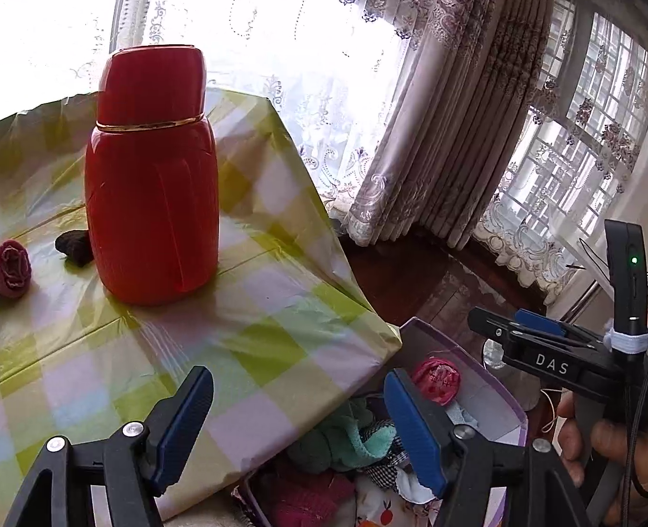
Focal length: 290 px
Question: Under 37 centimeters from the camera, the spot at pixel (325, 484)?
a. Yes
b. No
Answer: a

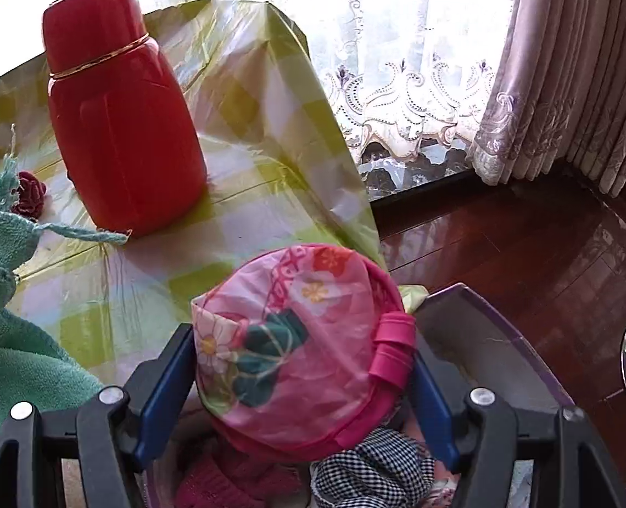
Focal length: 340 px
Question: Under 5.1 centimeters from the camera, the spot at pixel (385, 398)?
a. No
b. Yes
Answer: a

